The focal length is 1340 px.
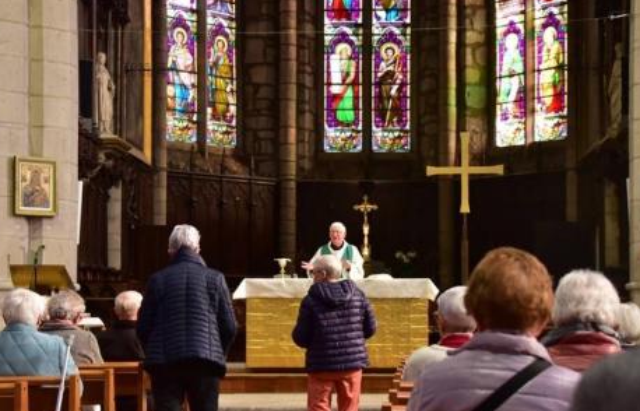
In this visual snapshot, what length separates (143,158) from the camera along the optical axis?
20411mm

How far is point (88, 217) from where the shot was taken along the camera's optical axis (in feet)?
57.3

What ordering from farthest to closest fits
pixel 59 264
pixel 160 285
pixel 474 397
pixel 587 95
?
pixel 587 95
pixel 59 264
pixel 160 285
pixel 474 397

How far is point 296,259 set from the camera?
23230 mm

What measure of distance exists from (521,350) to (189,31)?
20253 millimetres

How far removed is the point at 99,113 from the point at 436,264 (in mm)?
7771

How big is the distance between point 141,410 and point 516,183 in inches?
615

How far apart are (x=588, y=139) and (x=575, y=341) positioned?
16.7 m

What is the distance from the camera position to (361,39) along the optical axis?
24875 mm

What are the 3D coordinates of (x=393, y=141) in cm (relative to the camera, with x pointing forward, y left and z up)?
(2469, -135, 117)

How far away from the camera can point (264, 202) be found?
77.4 feet

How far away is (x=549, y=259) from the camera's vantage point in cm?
1940

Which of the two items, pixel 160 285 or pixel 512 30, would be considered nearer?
pixel 160 285

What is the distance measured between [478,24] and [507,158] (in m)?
2.49

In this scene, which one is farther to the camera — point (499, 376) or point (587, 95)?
point (587, 95)

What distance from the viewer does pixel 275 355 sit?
12.8 meters

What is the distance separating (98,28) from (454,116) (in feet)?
26.0

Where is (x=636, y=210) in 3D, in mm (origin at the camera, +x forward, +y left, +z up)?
(12785, -3028, -47)

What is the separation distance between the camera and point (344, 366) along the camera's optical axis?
8.83 metres

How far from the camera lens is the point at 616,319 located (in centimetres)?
497

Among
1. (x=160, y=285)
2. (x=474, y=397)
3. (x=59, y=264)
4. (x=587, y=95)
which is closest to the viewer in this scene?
(x=474, y=397)

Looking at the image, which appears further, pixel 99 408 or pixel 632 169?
pixel 632 169

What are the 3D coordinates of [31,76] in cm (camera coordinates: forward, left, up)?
(1325, 284, 127)
